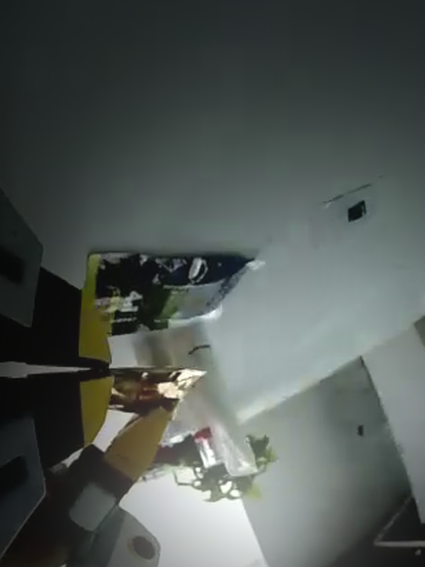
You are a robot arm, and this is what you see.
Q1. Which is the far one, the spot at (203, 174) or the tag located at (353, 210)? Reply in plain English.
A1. Of the spot at (203, 174) and the tag located at (353, 210), the one sitting further away is the tag located at (353, 210).

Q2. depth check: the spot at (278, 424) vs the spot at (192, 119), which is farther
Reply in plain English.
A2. Looking at the spot at (278, 424) and the spot at (192, 119), the one further back is the spot at (278, 424).

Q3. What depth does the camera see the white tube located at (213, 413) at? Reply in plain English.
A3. The camera is separated from the white tube located at (213, 413) by 296 millimeters.

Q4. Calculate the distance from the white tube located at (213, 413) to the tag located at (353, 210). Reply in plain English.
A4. From the white tube located at (213, 413) to the tag located at (353, 210) it is 261 millimeters.

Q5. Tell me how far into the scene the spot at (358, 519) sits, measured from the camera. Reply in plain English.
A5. The range from the camera to the spot at (358, 519) is 2045 millimeters.

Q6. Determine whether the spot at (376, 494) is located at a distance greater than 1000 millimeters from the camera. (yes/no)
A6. Yes

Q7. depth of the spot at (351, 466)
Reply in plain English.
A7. From the viewpoint of this photo, the spot at (351, 466) is 2393 millimeters away.

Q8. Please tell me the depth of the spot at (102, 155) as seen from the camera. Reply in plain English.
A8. The camera sees the spot at (102, 155) at a depth of 146 millimeters.

